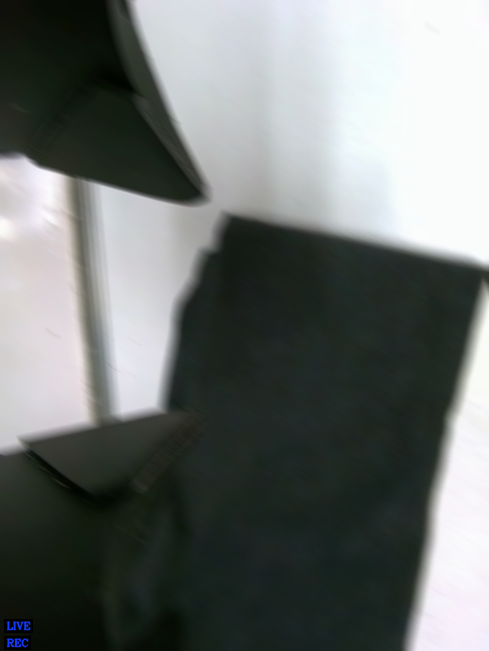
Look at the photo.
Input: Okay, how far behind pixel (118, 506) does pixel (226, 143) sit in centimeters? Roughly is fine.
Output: about 25 centimetres
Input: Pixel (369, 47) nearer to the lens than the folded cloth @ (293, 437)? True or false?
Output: true
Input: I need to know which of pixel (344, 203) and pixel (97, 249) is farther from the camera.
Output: pixel (97, 249)
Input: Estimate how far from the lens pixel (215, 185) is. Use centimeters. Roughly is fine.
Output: about 34 centimetres
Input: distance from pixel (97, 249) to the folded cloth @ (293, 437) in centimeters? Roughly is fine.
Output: about 27 centimetres
